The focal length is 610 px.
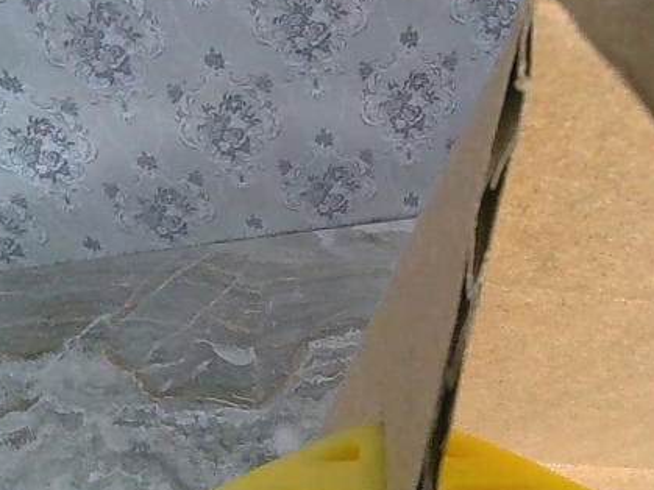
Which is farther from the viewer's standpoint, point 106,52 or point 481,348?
point 106,52

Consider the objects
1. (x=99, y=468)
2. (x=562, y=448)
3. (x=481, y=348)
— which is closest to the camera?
(x=481, y=348)

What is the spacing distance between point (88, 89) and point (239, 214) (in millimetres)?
130

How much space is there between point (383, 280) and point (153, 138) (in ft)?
0.576

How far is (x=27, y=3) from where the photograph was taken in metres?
0.333

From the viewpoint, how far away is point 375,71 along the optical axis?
376 mm

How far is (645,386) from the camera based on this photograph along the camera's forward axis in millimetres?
166

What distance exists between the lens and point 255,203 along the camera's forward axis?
1.448 feet

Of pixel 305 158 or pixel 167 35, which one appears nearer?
pixel 167 35

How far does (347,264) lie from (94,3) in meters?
0.222

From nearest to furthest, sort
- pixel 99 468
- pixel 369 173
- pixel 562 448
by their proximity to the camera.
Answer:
1. pixel 562 448
2. pixel 99 468
3. pixel 369 173

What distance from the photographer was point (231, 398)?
1.208 feet

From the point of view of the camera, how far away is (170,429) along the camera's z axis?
0.358 meters

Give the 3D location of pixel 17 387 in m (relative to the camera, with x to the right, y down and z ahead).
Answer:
(-0.187, 0.086, 0.390)

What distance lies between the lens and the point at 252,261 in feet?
1.461

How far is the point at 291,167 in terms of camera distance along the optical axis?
16.61 inches

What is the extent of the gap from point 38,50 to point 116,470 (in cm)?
23.5

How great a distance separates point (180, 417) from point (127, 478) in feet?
0.135

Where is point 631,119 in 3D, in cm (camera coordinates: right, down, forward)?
(4.9, -2.0, 9.3)

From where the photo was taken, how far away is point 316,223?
18.10 inches

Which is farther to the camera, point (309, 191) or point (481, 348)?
point (309, 191)

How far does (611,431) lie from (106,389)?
0.294 meters

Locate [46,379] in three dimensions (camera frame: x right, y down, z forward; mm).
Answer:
(-171, 82, 392)
